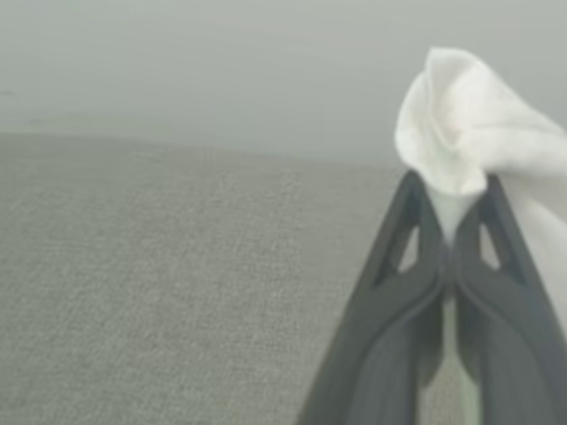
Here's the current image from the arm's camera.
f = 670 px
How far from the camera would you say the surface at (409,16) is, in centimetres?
about 58.9 centimetres
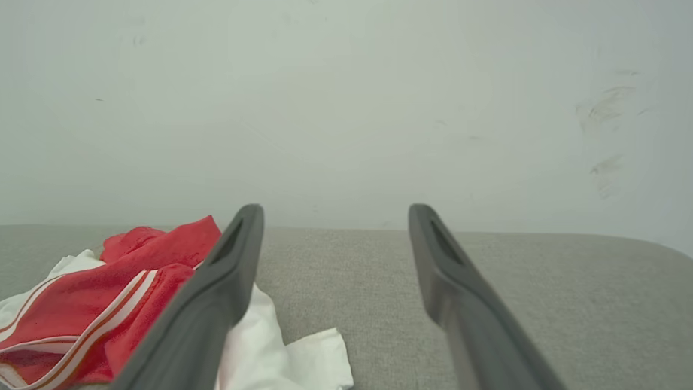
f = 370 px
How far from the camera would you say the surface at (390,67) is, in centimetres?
about 57.5 centimetres
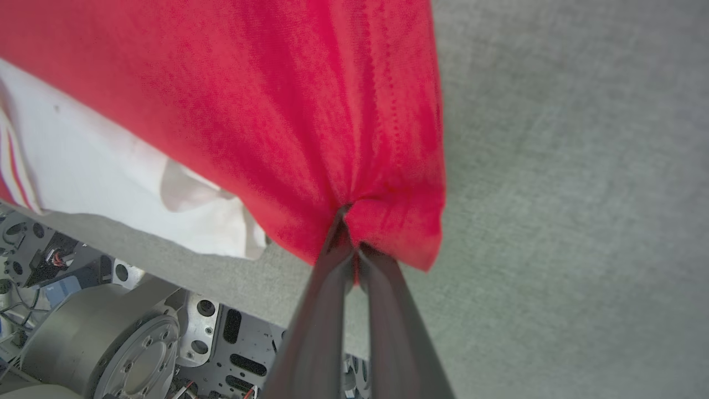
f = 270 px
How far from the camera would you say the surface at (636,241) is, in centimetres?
about 8.4 centimetres
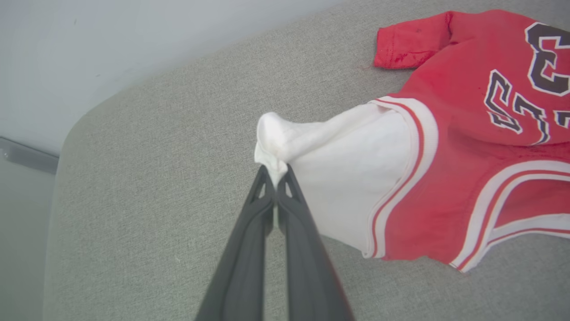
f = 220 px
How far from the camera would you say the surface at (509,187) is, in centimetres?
about 16.7 centimetres
